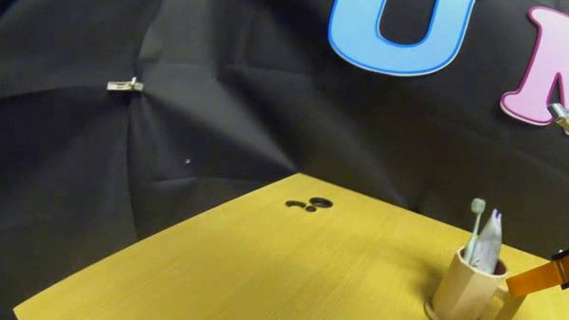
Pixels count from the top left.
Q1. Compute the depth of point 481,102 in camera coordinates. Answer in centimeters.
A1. 50.5 cm

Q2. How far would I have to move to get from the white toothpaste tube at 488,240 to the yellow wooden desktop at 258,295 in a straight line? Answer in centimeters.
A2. 29.4 cm

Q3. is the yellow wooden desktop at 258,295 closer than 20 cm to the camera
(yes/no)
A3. no

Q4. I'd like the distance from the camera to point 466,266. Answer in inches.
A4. 11.1 in

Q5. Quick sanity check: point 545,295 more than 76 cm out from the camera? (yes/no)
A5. no

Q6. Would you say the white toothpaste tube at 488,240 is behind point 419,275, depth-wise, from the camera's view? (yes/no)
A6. no

